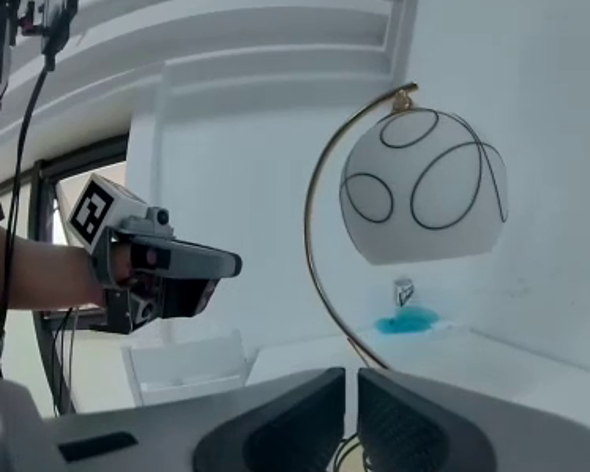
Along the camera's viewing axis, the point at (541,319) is 295 mm out.
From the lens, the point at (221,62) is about 887 mm away.
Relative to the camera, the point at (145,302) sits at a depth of 251 mm.
